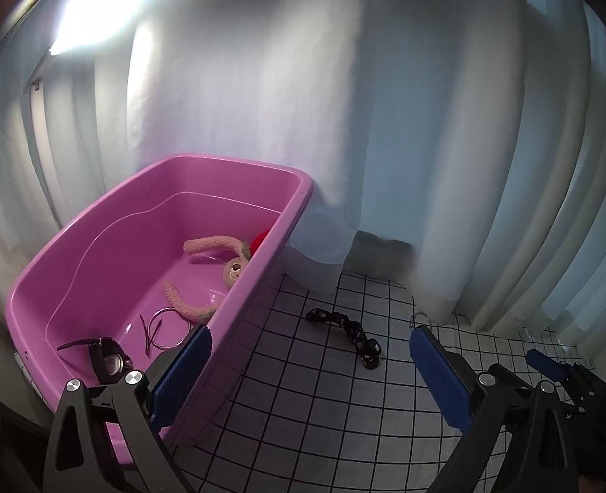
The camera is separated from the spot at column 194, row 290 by 37.6 cm.
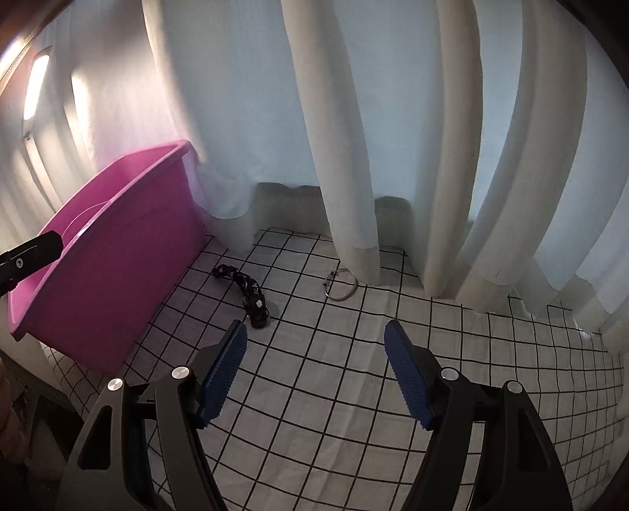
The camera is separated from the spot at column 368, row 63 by 19.0 cm.
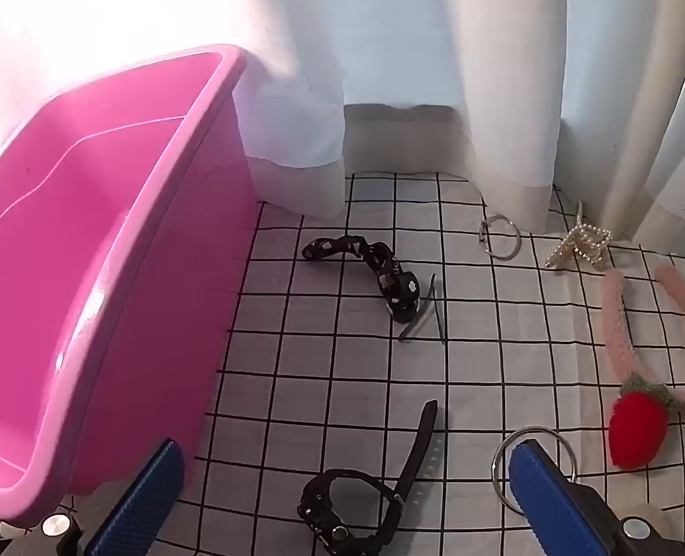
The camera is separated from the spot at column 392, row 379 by 31.7 cm.
